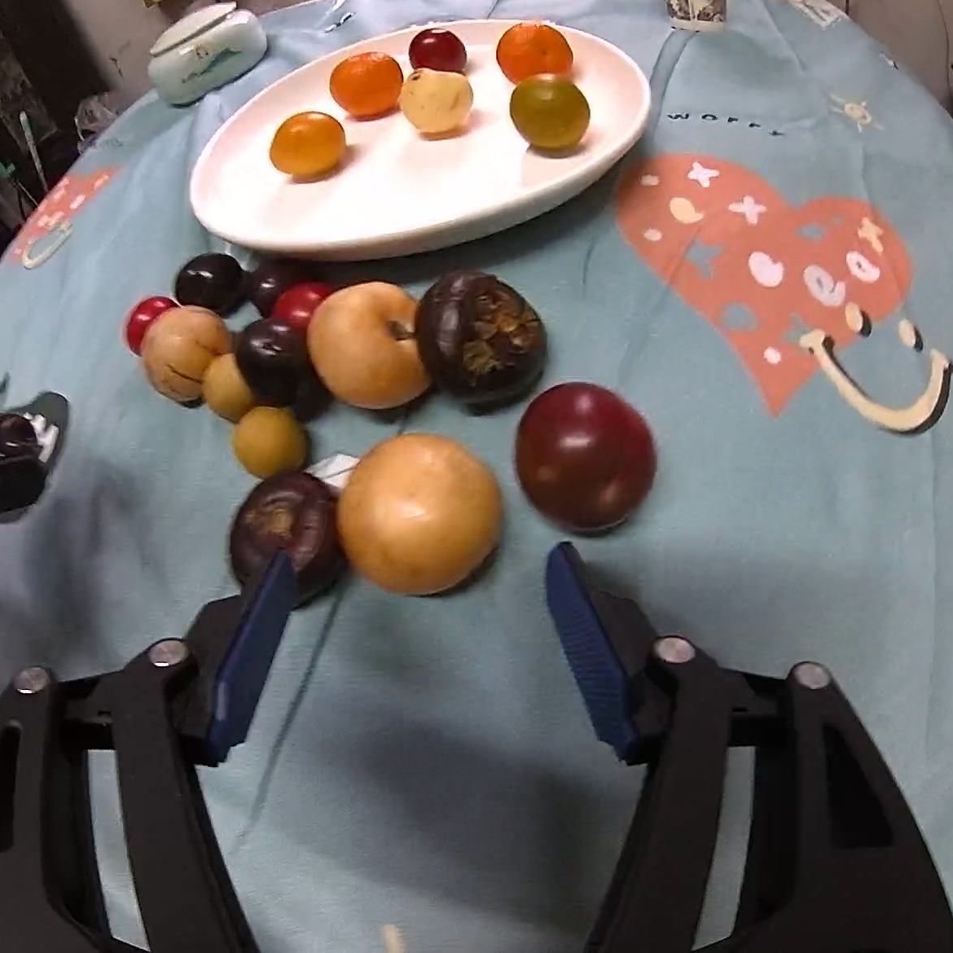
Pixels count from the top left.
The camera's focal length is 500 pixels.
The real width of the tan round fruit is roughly 4.2 cm.
